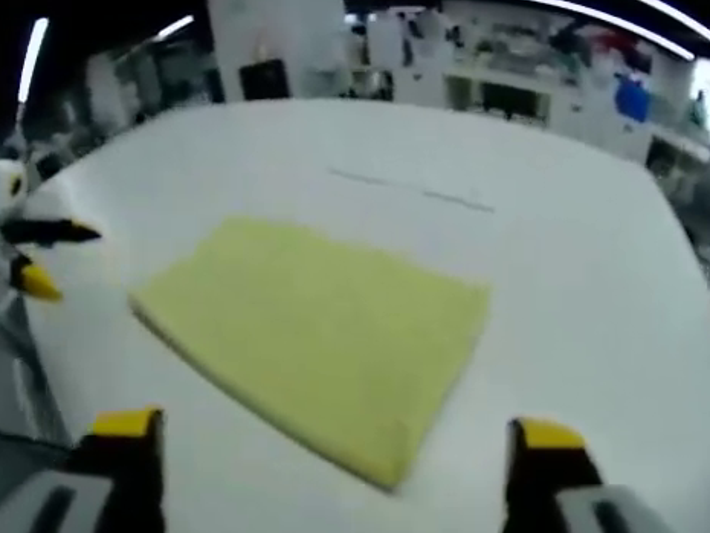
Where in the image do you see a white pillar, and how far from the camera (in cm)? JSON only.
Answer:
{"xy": [278, 11], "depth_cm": 207.4}

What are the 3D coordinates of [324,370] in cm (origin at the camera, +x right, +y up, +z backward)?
(-2.5, -9.0, -26.7)

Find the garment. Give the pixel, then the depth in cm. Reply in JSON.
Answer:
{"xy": [316, 332], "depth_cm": 29.8}

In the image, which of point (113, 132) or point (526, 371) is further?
point (113, 132)

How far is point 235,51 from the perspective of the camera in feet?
7.969

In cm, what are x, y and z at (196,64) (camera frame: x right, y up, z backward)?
(-234.5, 309.6, -373.1)

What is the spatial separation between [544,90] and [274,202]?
2.183m

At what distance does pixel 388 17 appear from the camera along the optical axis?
1.922m

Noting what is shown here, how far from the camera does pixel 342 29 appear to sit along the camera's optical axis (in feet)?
7.123

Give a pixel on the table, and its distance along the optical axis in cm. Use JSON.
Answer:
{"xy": [591, 286], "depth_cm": 30.4}

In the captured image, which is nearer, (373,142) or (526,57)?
(373,142)

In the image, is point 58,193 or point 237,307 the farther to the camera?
point 58,193

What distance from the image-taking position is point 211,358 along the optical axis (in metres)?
0.281

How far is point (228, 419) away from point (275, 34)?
9.856ft

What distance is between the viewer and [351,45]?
7.422 feet

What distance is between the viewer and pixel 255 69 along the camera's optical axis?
7.374ft

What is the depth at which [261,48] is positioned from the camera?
2343 mm

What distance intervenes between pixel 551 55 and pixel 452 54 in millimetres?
2863

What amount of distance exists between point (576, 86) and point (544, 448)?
8.023 feet

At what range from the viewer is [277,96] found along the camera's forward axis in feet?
7.898
